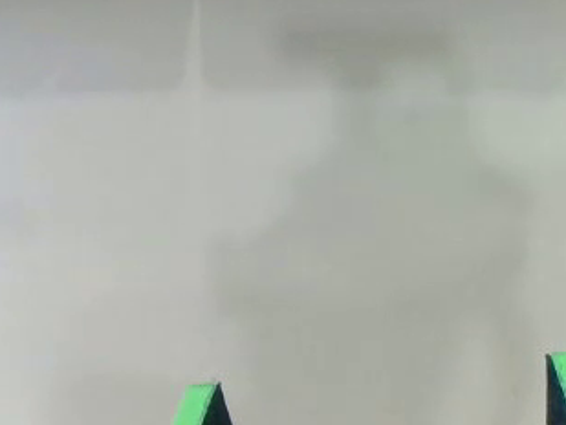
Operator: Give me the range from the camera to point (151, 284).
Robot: 13.5 in.
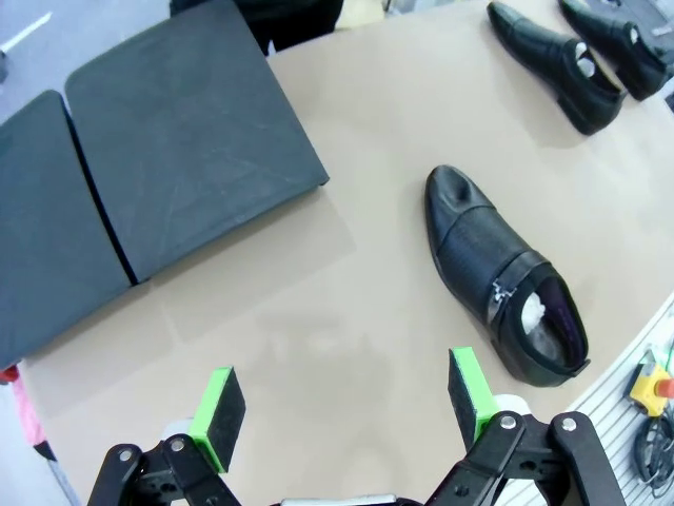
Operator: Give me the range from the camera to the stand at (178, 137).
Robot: 13.5 in.
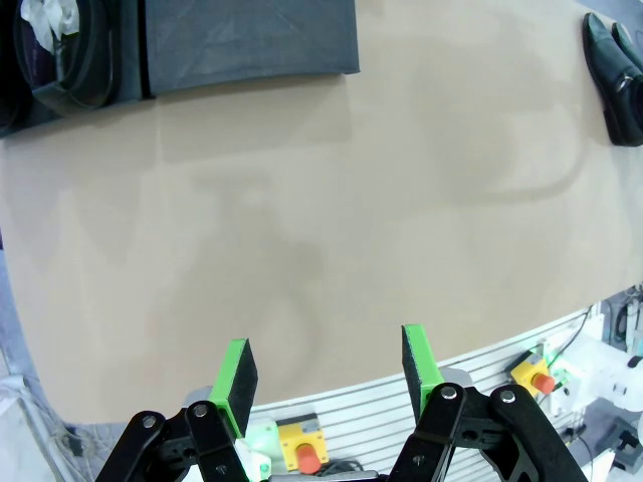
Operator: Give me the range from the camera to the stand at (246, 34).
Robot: 12.2 in.
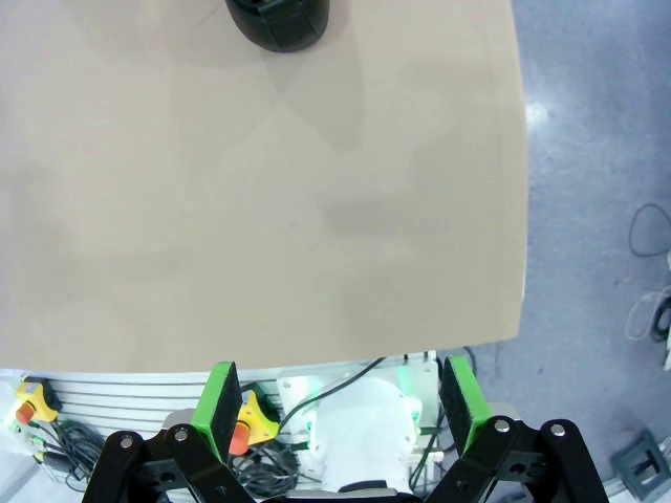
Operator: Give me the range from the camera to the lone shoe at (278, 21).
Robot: 7.6 in.
